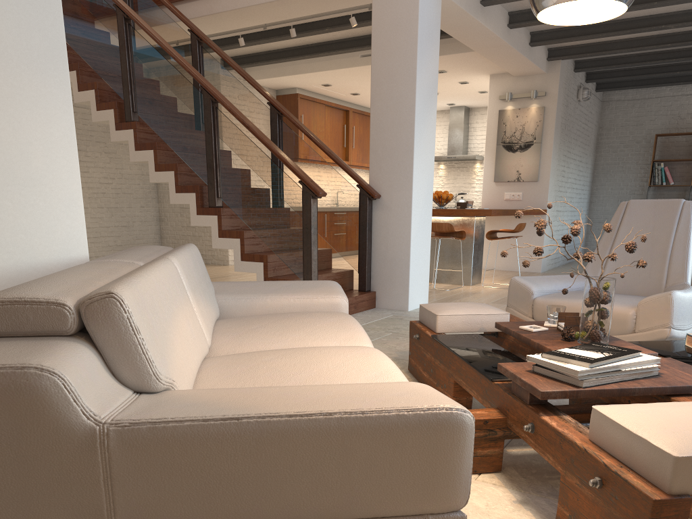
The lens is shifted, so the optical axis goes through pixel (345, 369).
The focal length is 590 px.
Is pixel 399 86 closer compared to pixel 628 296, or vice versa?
pixel 628 296

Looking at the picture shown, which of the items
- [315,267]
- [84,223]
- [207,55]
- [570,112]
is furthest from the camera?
[570,112]

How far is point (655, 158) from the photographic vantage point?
10586mm

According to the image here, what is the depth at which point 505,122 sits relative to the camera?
28.3 ft

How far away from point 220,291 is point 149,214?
760 cm

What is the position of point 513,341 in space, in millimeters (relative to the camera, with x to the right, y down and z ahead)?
(879, -146, 3097)

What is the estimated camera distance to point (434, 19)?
5.08 meters

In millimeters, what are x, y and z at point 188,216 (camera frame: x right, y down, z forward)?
(-2597, -2525, 9739)

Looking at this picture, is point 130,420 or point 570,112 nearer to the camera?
point 130,420

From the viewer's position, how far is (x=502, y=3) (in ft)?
19.3

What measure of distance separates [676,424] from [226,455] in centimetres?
109

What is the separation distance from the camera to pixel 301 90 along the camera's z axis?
975cm

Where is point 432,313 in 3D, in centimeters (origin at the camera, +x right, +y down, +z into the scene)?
(46, -30, 314)

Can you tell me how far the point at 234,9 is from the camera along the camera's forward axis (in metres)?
6.00

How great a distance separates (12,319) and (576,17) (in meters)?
1.87

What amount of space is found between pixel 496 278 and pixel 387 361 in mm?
6471

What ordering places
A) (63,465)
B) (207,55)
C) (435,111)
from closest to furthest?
(63,465) < (435,111) < (207,55)

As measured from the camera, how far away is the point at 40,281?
157cm

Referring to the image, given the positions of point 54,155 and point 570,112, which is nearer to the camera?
point 54,155

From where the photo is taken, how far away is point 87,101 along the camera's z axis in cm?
569

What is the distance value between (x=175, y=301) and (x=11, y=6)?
1349 millimetres

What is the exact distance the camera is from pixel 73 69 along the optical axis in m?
5.69

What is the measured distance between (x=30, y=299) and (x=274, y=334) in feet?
4.03
